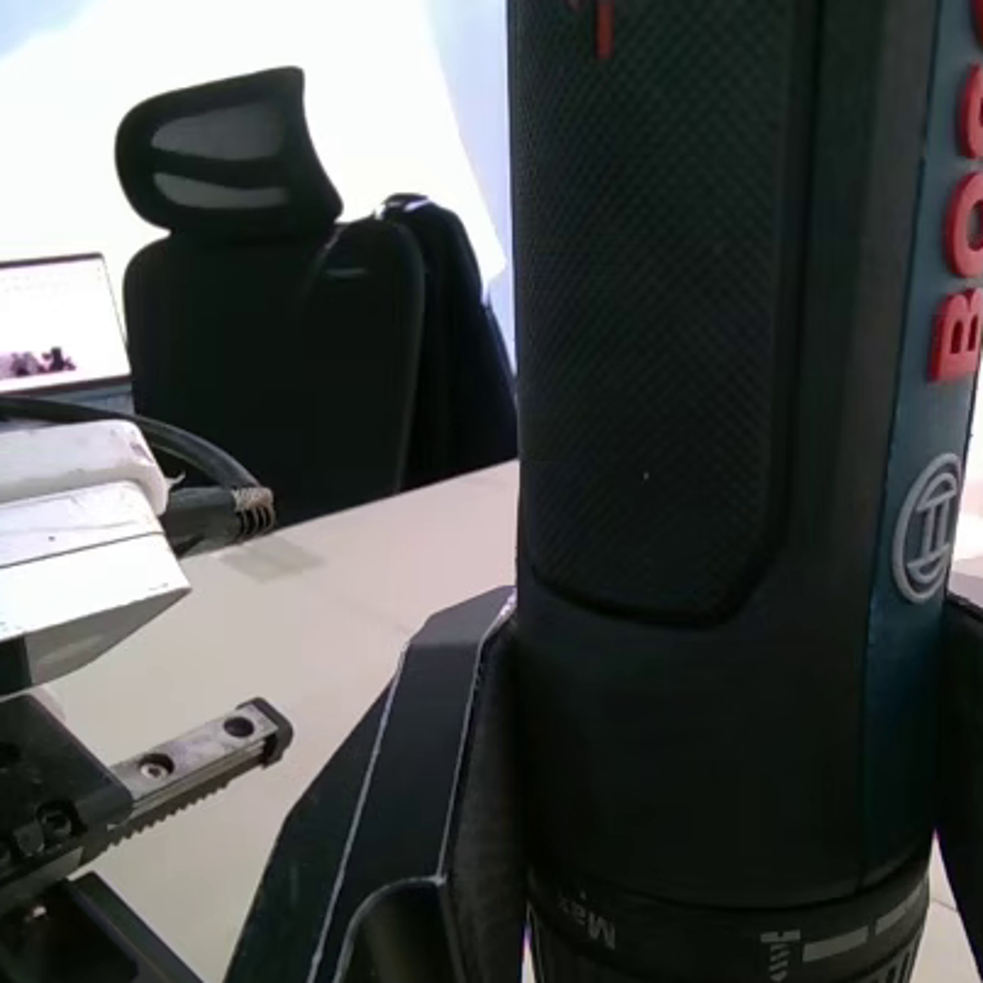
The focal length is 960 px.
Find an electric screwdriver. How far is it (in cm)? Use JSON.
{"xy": [757, 184], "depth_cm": 5.9}
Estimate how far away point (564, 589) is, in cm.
7.5
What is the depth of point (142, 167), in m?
1.130
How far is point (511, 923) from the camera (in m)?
0.078
